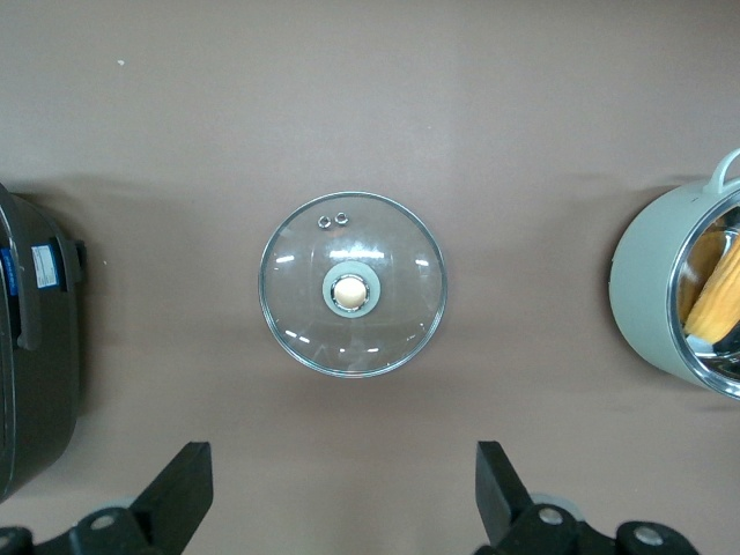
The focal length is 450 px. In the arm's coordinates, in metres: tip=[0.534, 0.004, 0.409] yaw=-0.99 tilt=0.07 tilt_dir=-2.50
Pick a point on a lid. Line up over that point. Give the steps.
Lid: at (353, 276)
Spot straight below the gripper: (363, 287)
Error right in the picture ≈ -0.012 m
Error up in the picture ≈ 0.010 m
Picture right, in the arm's axes = (cos(yaw), sin(yaw)) = (cos(-0.99), sin(-0.99)) = (0.549, -0.836)
Picture up, in the arm's axes = (-sin(yaw), cos(yaw)) = (0.836, 0.549)
Move = error right × picture right + error up × picture up = -0.012 × (0.549, -0.836) + 0.010 × (0.836, 0.549) = (0.002, 0.016) m
New position = tip + move = (0.534, 0.004) + (0.002, 0.016) = (0.536, 0.020) m
Length of the move = √(0.002² + 0.016²) = 0.016 m
Lined up already (within 0.02 m)? 0.016 < 0.02, so yes
